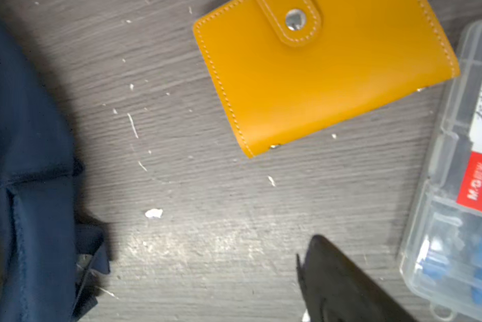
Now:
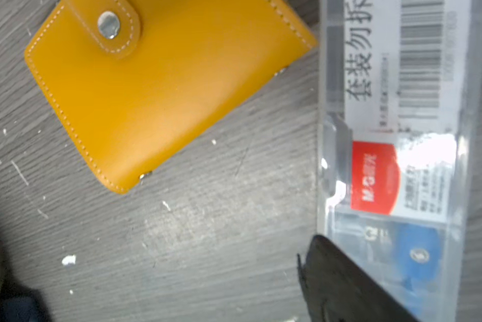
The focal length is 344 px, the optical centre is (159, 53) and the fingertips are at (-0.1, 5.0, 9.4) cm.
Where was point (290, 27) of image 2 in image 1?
[446, 57]
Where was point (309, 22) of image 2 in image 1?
[457, 57]
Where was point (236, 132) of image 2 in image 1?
[356, 132]
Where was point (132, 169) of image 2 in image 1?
[268, 138]
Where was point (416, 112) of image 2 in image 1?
out of view
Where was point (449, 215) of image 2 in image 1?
out of view
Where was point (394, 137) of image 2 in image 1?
out of view
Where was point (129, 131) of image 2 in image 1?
[281, 105]
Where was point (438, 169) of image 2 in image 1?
out of view
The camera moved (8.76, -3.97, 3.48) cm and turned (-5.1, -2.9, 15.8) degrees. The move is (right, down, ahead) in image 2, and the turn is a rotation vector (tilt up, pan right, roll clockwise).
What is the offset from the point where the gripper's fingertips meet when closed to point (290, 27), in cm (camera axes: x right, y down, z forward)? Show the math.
In image 1: (446, 57)
Lens distortion: small
Without the rotation = (446, 57) rotated by (5.1, 2.9, -15.8) degrees = (466, -59)
Parallax in x = 466 - 290 = 176 px
Pixels from centre = 466 - 159 = 307 px
Depth = (focal length * move right - pixels from centre * move ahead) / parallax = (344 * 8.76 - 307 * 3.48) / 176 = (3013.44 - 1068.36) / 176 = 1945.08 / 176 = 11.1 cm
Right of the camera = (x - centre x) * depth / focal length = (290 - 159) * 11.1 / 344 = 4.2 cm
Down from the camera = (y - centre y) * depth / focal length = (27 - 53) * 11.1 / 344 = -0.8 cm
From the fingertips = (right, down, depth) - fingertips = (4.2, -0.8, 11.1) - (-0.1, 5.0, 9.4) = (4.3, -5.8, 1.7) cm
If I closed now, would that point be between the fingertips? no
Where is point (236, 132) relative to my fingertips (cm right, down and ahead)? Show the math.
In image 1: (356, 132)
Lens distortion: small
Without the rotation = (356, 132) rotated by (5.1, 2.9, -15.8) degrees = (388, 43)
Parallax in x = 388 - 236 = 152 px
Pixels from centre = 388 - 159 = 229 px
Depth = (focal length * move right - pixels from centre * move ahead) / parallax = (344 * 8.76 - 229 * 3.48) / 152 = (3013.44 - 796.92) / 152 = 2216.52 / 152 = 14.6 cm
Right of the camera ≈ 3.2 cm
Down from the camera ≈ 3.1 cm
From the fingertips = (right, down, depth) - fingertips = (3.2, 3.1, 14.6) - (-0.1, 5.0, 9.4) = (3.3, -1.9, 5.2) cm
If I closed now, would that point be between the fingertips? no
